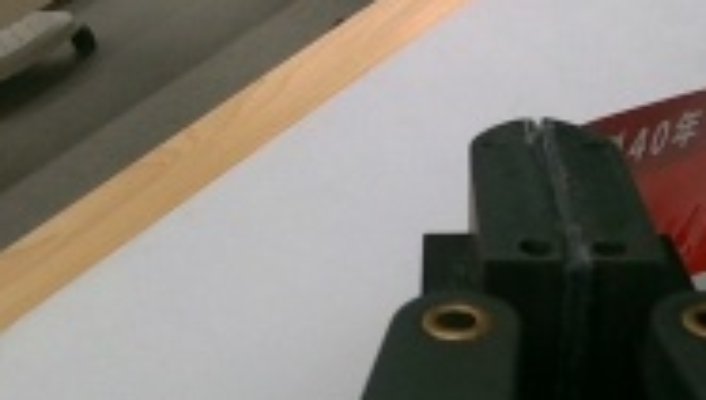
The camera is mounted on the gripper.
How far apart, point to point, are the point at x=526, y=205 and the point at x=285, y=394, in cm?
26.5cm
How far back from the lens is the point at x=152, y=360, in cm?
37.7cm
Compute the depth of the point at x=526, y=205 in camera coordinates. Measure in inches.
3.6in
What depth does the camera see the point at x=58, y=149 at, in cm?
164.1cm
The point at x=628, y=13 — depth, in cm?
44.2cm
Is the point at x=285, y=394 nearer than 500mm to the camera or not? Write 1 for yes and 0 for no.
1
